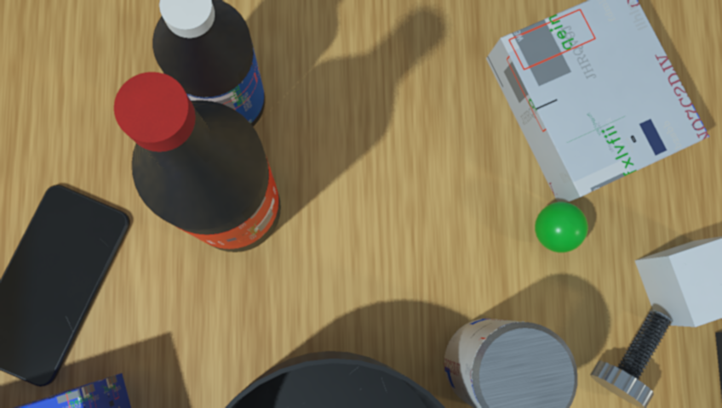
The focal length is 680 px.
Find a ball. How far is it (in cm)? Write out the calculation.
Location: (561, 227)
Edges: (542, 209), (579, 245)
Apparent size = sqrt((579 - 542)^2 + (245 - 209)^2) = 52 px
True size: about 4.2 cm
Distance = focal length * true size / apparent size = 680 * 4.2 / 52 = 54.9 cm
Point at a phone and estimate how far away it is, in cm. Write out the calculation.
Location: (54, 280)
Edges: (6, 372), (91, 198)
Apparent size = sqrt((91 - 6)^2 + (372 - 198)^2) = 194 px
True size: about 15.2 cm
Distance = focal length * true size / apparent size = 680 * 15.2 / 194 = 53.3 cm
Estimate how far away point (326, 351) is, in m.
0.56
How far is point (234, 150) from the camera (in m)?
0.36
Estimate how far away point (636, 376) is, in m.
0.55
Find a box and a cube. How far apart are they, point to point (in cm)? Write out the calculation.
Box: pixel (594, 95), depth: about 55.9 cm
Cube: pixel (685, 281), depth: about 53.3 cm
Offset across the image: about 16.3 cm
Depth offset = 55.9 - 53.3 = 2.6 cm
Total distance = sqrt(offset across the image^2 + depth offset^2) = sqrt(16.3^2 + 2.6^2) = 16.5 cm
